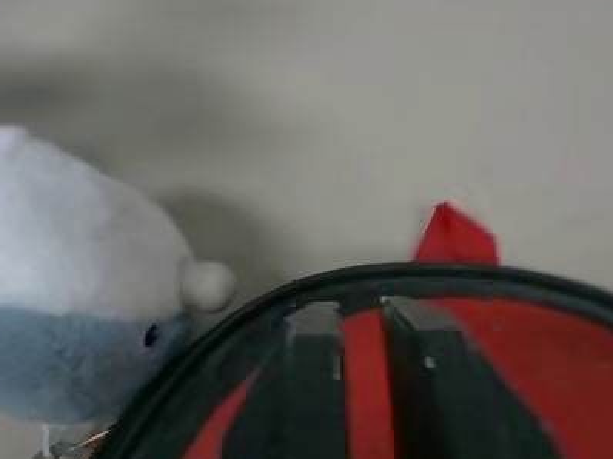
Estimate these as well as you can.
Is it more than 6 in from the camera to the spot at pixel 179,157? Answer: Yes
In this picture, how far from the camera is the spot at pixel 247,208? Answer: About 8.3 in
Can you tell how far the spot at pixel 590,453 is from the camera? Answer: About 5.0 in
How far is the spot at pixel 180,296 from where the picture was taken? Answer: About 6.6 in
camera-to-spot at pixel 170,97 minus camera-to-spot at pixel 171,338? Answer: About 3.5 in
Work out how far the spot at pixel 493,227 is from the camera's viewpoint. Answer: About 7.4 in
